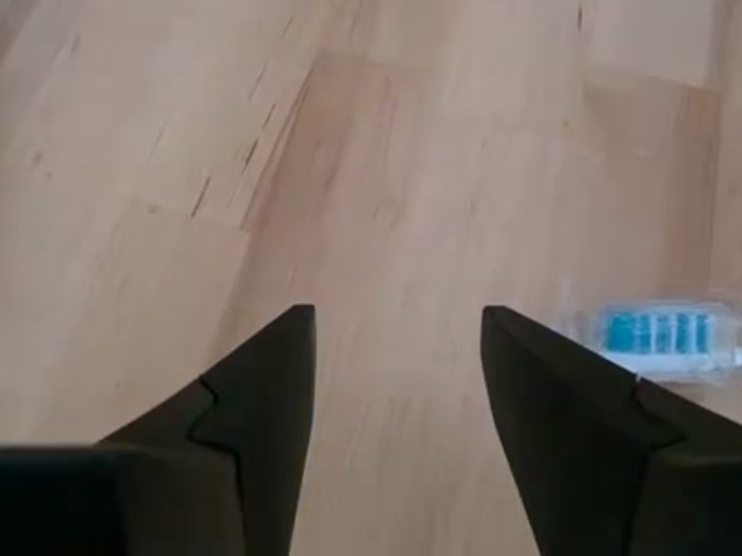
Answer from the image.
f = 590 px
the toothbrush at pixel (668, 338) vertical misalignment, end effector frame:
down by 25 mm
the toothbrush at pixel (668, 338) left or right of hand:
right
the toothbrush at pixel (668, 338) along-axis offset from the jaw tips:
43 mm
